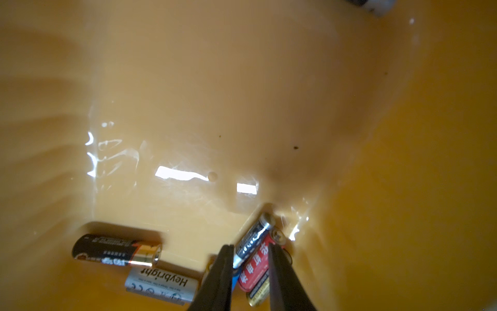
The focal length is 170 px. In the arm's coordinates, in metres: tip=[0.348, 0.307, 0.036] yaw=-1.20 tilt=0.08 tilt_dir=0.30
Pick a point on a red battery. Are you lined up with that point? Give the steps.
Red battery: pixel (254, 265)
Where the gripper would land: (248, 226)
Gap right in the picture: about 0.004 m
Gap up in the picture: about -0.025 m
Picture right, in the arm's axes = (cos(yaw), sin(yaw)) = (cos(-1.20), sin(-1.20)) = (0.362, -0.932)
Picture up, in the arm's axes = (-sin(yaw), cos(yaw)) = (0.932, 0.362)
Move = gap right * picture right + gap up * picture up = 0.004 * (0.362, -0.932) + (-0.025) * (0.932, 0.362) = (-0.022, -0.013) m
Target = tip + move = (0.348, 0.307) + (-0.022, -0.013) = (0.326, 0.294) m
Distance to move = sqrt((-0.022)^2 + (-0.013)^2) = 0.026 m
Lined up (within 0.02 m)? 0.026 >= 0.02, so no
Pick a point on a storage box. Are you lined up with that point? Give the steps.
Storage box: pixel (242, 107)
Where the gripper would land: (248, 226)
Gap right in the picture: about -0.004 m
Gap up in the picture: about 0.070 m
Picture right, in the arm's axes = (cos(yaw), sin(yaw)) = (cos(-1.20), sin(-1.20)) = (0.362, -0.932)
Picture up, in the arm's axes = (-sin(yaw), cos(yaw)) = (0.932, 0.362)
Move = gap right * picture right + gap up * picture up = -0.004 * (0.362, -0.932) + 0.070 * (0.932, 0.362) = (0.064, 0.029) m
Target = tip + move = (0.348, 0.307) + (0.064, 0.029) = (0.412, 0.336) m
Distance to move = sqrt(0.064^2 + 0.029^2) = 0.070 m
Lined up (within 0.02 m)? 0.070 >= 0.02, so no
